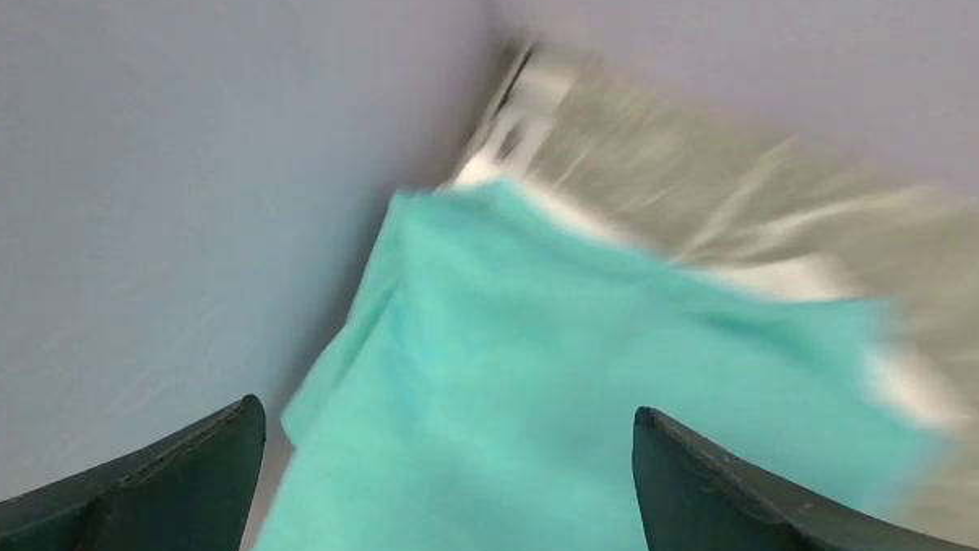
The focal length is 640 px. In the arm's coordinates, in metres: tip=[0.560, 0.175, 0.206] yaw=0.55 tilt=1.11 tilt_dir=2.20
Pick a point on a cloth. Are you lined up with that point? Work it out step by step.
Cloth: pixel (453, 514)
Spot straight below the gripper: (516, 453)
Offset right in the image ~ -0.030 m
Offset up in the image ~ -0.027 m
Image right, in the arm's axes = (cos(yaw), sin(yaw)) = (cos(0.55), sin(0.55)) = (0.853, 0.523)
Image up, in the arm's axes = (-sin(yaw), cos(yaw)) = (-0.523, 0.853)
Move = offset right * image right + offset up * image up = -0.030 * (0.853, 0.523) + (-0.027) * (-0.523, 0.853) = (-0.011, -0.039) m
New position = tip + move = (0.560, 0.175) + (-0.011, -0.039) = (0.549, 0.136) m
Length of the move = sqrt((-0.011)**2 + (-0.039)**2) = 0.041 m
Lined up (within 0.02 m)? 0.041 >= 0.02, so no
